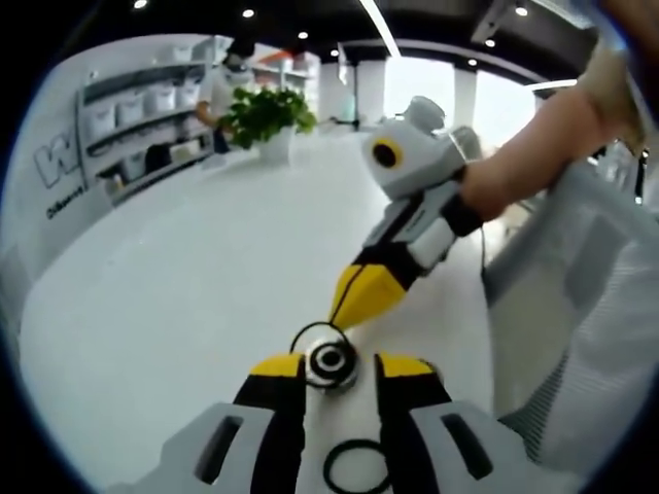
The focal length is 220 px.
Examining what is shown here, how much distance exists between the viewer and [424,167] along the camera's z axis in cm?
15.0

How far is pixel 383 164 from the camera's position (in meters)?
0.172

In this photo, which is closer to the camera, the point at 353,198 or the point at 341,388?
the point at 341,388

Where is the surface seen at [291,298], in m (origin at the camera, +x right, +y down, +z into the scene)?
(-0.045, 0.046, 0.214)

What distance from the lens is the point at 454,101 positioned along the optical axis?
3.454 meters

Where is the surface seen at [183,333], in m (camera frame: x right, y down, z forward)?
(-0.153, 0.081, 0.171)

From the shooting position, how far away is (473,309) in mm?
192

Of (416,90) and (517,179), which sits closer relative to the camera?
(517,179)

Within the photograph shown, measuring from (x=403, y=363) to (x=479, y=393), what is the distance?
0.107 metres

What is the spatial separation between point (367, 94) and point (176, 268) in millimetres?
5270

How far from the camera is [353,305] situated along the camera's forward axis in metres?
0.136

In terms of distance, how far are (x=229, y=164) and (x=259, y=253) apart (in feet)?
2.478

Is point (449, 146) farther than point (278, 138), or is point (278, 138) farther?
point (278, 138)

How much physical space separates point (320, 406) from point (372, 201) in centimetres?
35.6

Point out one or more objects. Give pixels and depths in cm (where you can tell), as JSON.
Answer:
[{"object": "thin rubber ring", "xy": [308, 331]}, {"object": "metal wheel", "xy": [332, 362], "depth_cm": 13.9}]

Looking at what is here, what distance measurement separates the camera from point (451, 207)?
13.5 cm

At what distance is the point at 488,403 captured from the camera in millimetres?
111

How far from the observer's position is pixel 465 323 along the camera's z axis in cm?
17.9
